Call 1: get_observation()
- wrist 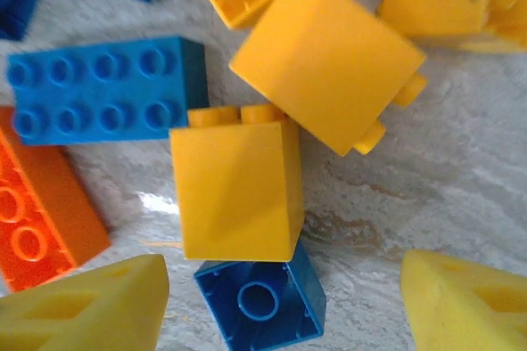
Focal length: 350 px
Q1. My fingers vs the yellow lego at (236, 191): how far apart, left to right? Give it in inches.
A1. Left: 0.5 inches

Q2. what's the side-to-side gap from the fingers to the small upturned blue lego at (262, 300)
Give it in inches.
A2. Left: 0.3 inches

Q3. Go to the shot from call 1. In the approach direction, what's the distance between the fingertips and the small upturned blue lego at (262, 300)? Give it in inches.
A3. 0.5 inches

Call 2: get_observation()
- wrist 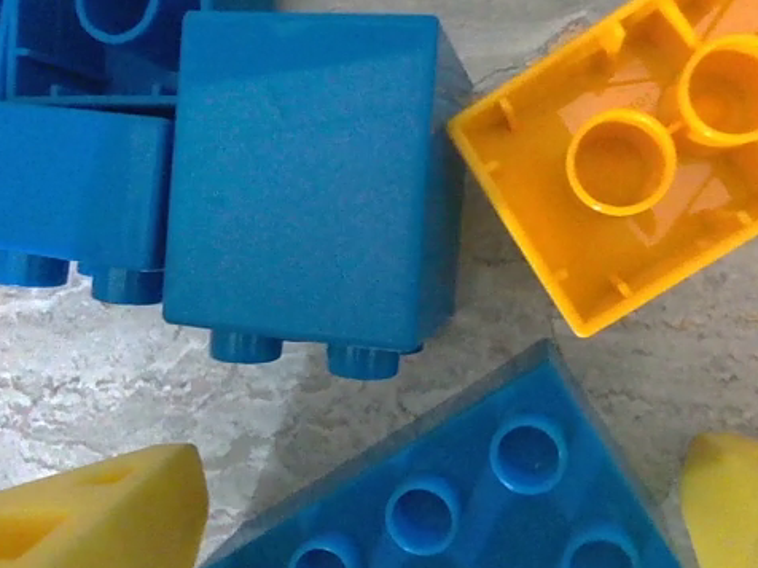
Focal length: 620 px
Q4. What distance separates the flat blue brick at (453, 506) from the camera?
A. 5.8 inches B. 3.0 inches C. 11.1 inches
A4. B.

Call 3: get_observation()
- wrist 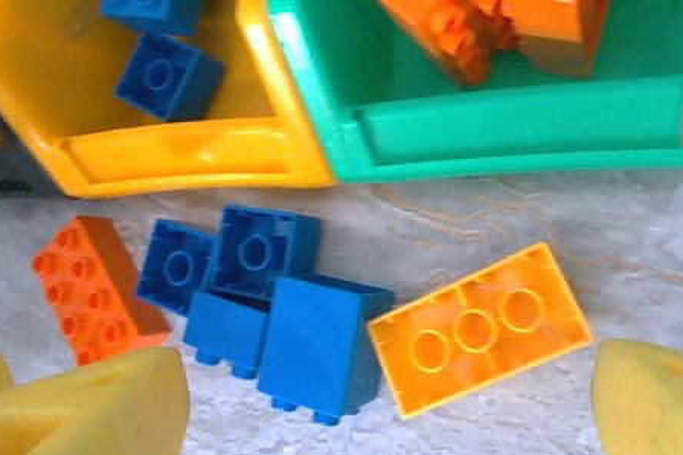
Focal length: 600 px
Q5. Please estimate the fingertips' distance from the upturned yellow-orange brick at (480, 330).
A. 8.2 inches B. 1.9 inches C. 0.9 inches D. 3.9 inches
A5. D.

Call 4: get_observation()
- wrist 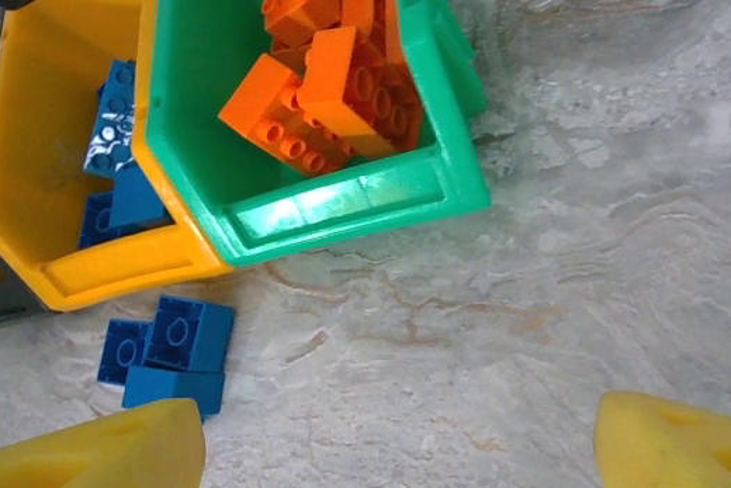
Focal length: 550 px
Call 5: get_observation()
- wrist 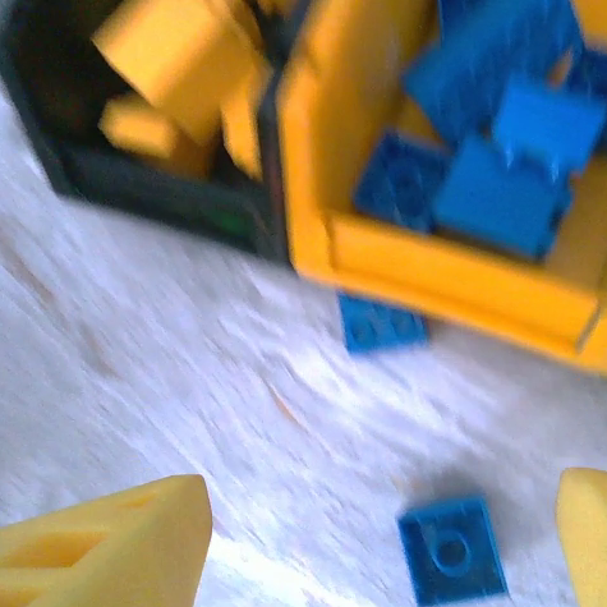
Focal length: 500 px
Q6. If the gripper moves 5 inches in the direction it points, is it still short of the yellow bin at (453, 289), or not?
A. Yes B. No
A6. B.

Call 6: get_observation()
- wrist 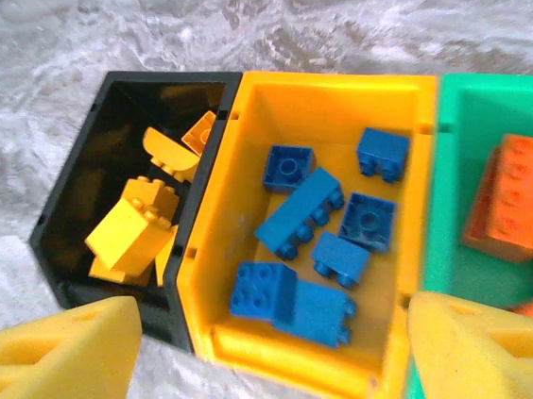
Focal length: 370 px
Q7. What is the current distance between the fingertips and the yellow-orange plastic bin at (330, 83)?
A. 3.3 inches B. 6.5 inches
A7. B.

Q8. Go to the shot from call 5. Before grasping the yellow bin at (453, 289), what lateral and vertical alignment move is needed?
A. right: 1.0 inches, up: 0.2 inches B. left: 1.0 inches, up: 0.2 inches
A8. A.

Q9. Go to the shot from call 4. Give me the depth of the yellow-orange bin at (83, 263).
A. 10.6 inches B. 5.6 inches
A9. A.

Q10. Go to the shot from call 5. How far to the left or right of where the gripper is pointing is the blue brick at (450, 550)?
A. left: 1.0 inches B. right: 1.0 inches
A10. B.

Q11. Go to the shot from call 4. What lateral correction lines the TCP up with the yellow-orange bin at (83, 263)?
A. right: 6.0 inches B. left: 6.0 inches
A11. B.

